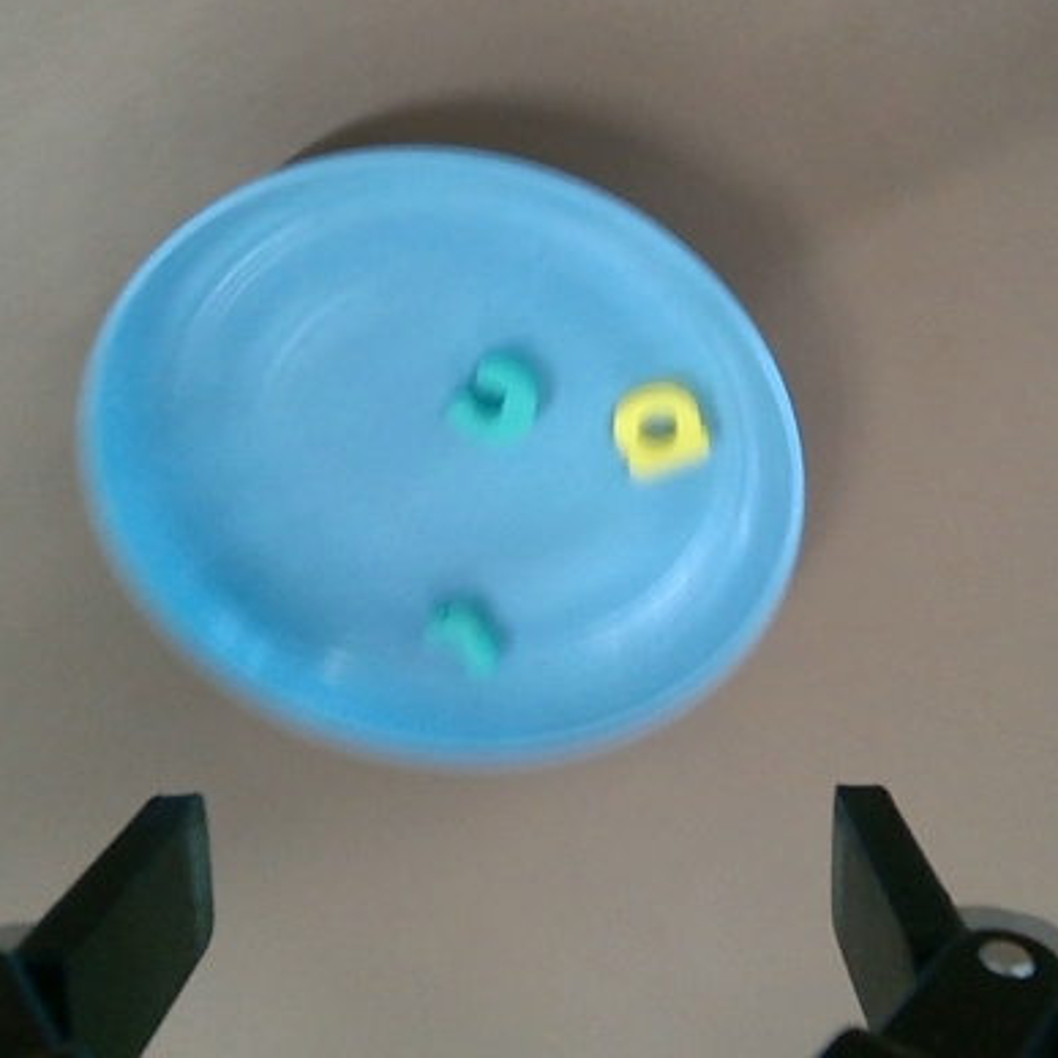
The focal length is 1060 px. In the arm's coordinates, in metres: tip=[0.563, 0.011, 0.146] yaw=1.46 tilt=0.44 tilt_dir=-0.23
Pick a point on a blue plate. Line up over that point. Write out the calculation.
Blue plate: at (443, 464)
Going straight down, the gripper lands at: (584, 369)
Error right in the image ≈ -0.042 m
Error up in the image ≈ -0.032 m
Image right, in the arm's axes = (cos(yaw), sin(yaw)) = (cos(1.46), sin(1.46)) = (0.111, 0.994)
Image up, in the arm's axes = (-sin(yaw), cos(yaw)) = (-0.994, 0.111)
Move = error right × image right + error up × image up = -0.042 × (0.111, 0.994) + (-0.032) × (-0.994, 0.111) = (0.027, -0.045) m
Goal = tip + move = (0.563, 0.011) + (0.027, -0.045) = (0.590, -0.034) m
Distance to move = √(0.027² + (-0.045)²) = 0.052 m
Already lined up (within 0.02 m)? 0.052 ≥ 0.02, so no
